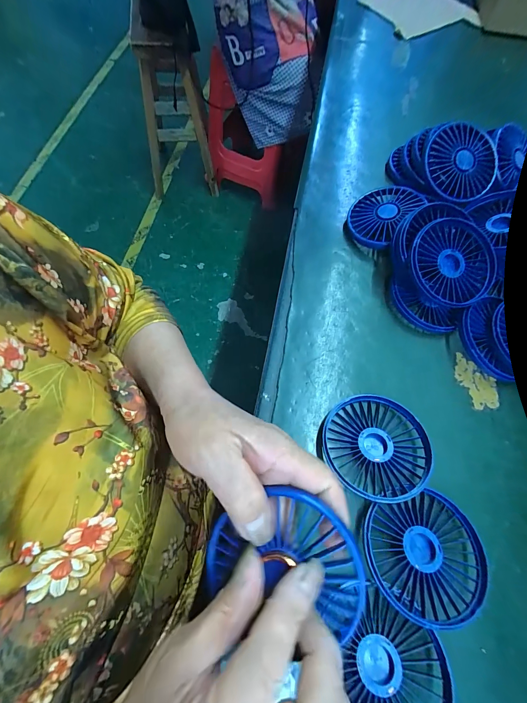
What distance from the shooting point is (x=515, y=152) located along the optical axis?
35.7 cm

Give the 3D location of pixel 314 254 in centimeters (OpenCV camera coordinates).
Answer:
(6.1, -11.6, 35.2)

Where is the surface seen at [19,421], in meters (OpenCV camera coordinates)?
(-0.127, 0.037, 0.154)

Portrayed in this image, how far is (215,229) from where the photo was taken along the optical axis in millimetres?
1247

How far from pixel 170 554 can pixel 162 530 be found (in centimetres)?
2.5

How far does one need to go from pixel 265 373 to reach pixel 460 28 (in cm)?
82.0

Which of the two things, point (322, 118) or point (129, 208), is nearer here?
point (322, 118)

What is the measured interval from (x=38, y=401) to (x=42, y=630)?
4.89 inches

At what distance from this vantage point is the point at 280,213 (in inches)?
48.97

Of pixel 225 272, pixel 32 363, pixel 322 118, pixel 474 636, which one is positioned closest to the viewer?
pixel 32 363

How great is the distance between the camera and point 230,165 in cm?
119.5

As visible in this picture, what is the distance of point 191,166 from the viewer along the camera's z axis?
50.63 inches

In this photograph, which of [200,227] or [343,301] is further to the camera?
[200,227]

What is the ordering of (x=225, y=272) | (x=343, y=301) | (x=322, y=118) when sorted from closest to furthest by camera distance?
1. (x=343, y=301)
2. (x=322, y=118)
3. (x=225, y=272)

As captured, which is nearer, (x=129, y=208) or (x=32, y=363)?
(x=32, y=363)

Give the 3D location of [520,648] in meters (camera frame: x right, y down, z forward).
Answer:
(0.184, 0.212, 0.211)

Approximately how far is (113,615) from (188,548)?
93 mm

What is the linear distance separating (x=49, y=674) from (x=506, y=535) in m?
0.33

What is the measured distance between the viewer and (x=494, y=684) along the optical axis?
0.667ft

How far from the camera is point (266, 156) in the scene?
1139mm

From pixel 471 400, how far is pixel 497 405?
0.078 ft

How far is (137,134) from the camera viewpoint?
1240 mm

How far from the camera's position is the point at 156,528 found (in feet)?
0.84
